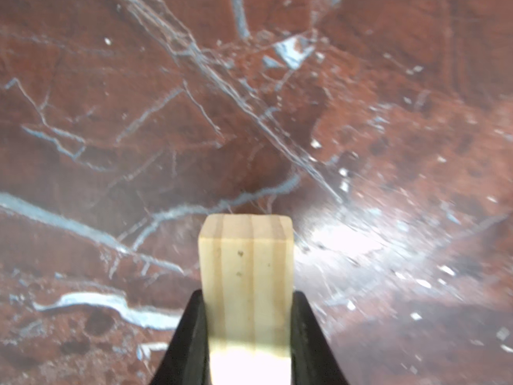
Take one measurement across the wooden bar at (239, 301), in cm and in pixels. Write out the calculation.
Physical size ≈ 2.7 cm
Opposite edges: (204, 301), (291, 303)
Size in the image = √((291 - 204)² + (303 - 301)²) = 87 px
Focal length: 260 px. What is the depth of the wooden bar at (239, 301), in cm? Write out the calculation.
Distance from the camera = focal length × physical size / size in the image = 260 × 2.7 / 87 = 8.1 cm
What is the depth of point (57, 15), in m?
0.092
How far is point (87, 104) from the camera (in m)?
0.101
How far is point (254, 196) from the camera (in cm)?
10.9
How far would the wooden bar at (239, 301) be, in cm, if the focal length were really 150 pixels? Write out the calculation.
Distance from the camera = focal length × physical size / size in the image = 150 × 2.7 / 87 = 4.7 cm
